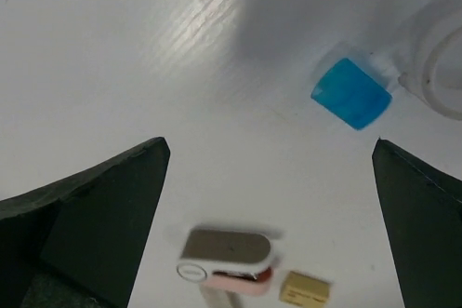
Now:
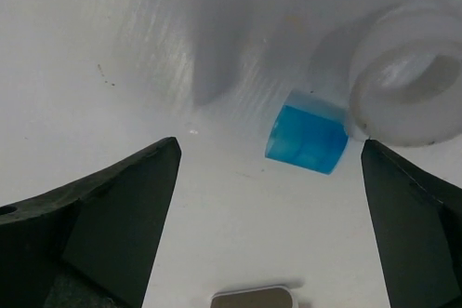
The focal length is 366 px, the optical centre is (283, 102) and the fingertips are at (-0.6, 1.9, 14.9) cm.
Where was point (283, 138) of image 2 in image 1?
[332, 86]
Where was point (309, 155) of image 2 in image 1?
[348, 109]
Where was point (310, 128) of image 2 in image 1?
[359, 85]
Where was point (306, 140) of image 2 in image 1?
[354, 92]
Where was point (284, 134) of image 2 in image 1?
[334, 84]
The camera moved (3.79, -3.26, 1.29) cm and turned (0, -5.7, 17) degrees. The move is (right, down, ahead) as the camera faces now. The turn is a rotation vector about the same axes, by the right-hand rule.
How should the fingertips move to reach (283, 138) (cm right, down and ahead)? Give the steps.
Same point in image 1: (332, 86)
Lens distortion: small
Corrected for the turn = (332, 86) rotated by (0, 5.7, -17) degrees = (362, 66)
Parallax in x = 362 − 283 = 79 px
Pixels from centre = 362 − 283 = 79 px
Depth = (focal length × move right − pixels from centre × move ahead) / parallax = (366 × 3.79 − 79 × 1.29) / 79 = (1387.14 − 101.91) / 79 = 1285.23 / 79 = 16.3 cm
Right of the camera = (x − centre x) × depth / focal length = (283 − 283) × 16.3 / 366 = 0.0 cm
Down from the camera = (y − centre y) × depth / focal length = (138 − 102) × 16.3 / 366 = 1.6 cm
Offset = (right, down, depth) − fingertips = (0.0, 1.6, 16.3) − (-0.6, 1.9, 14.9) = (0.6, -0.3, 1.4) cm
Would closing now pinch that exact spot? maybe
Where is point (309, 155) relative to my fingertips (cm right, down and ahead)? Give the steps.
Same point in image 1: (348, 109)
Lens distortion: small
Corrected for the turn = (348, 109) rotated by (0, 5.7, -17) degrees = (385, 84)
Parallax in x = 385 − 309 = 76 px
Pixels from centre = 385 − 283 = 102 px
Depth = (focal length × move right − pixels from centre × move ahead) / parallax = (366 × 3.79 − 102 × 1.29) / 76 = (1387.14 − 131.58) / 76 = 1255.56 / 76 = 16.5 cm
Right of the camera = (x − centre x) × depth / focal length = (309 − 283) × 16.5 / 366 = 1.2 cm
Down from the camera = (y − centre y) × depth / focal length = (155 − 102) × 16.5 / 366 = 2.4 cm
Offset = (right, down, depth) − fingertips = (1.2, 2.4, 16.5) − (-0.6, 1.9, 14.9) = (1.8, 0.5, 1.6) cm
Would closing now pinch that exact spot? maybe
